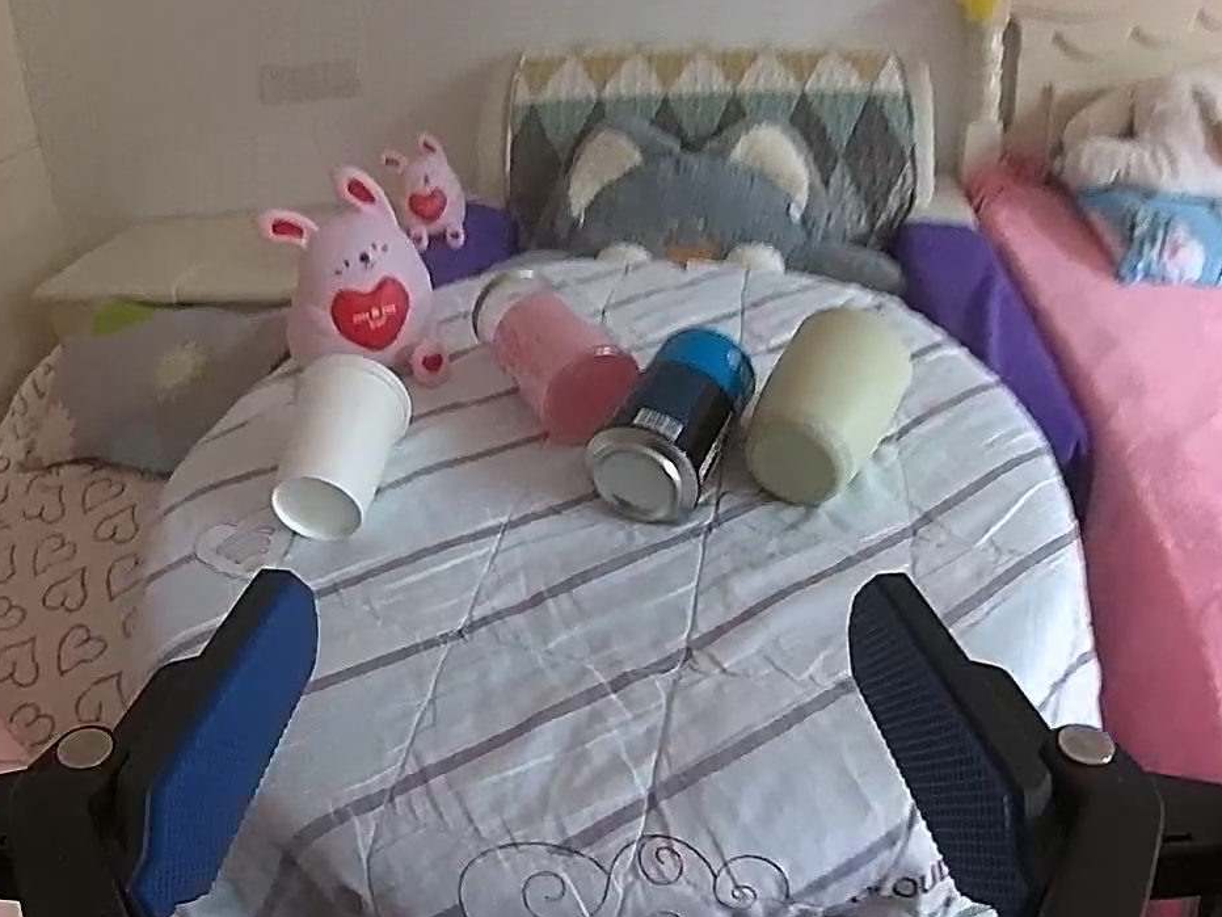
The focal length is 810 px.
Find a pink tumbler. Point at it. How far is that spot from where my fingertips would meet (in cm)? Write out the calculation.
Where the fingertips would meet: at (585, 595), depth ≈ 12.9 cm
Pink tumbler: at (561, 357), depth ≈ 48.2 cm
Forward = object depth - fingertip depth = 48.2 - 12.9 = 35.3 cm
Right of the fingertips ≈ -1.1 cm
Down from the fingertips ≈ -4.5 cm
Distance = √(forward² + right² + down²) = √(35.3² + (-1.1)² + (-4.5)²) = 35.6 cm
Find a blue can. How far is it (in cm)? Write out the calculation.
Pixel: (656, 458)
Edge pixels: (630, 391), (718, 458)
Apparent size = √((718 - 630)² + (458 - 391)²) = 111 px
Actual size ≈ 5.9 cm
Depth = focal length · actual size / apparent size = 810 · 5.9 / 111 = 43.1 cm
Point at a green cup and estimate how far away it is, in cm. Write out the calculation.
Pixel: (830, 399)
Edge pixels: (772, 374), (881, 436)
Apparent size = √((881 - 772)² + (436 - 374)²) = 125 px
Actual size ≈ 7.0 cm
Depth = focal length · actual size / apparent size = 810 · 7.0 / 125 = 45.4 cm
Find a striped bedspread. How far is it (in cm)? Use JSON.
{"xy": [582, 790], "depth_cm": 29.4}
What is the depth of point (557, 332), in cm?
49.9
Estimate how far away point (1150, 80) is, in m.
1.048
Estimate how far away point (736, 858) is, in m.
0.263
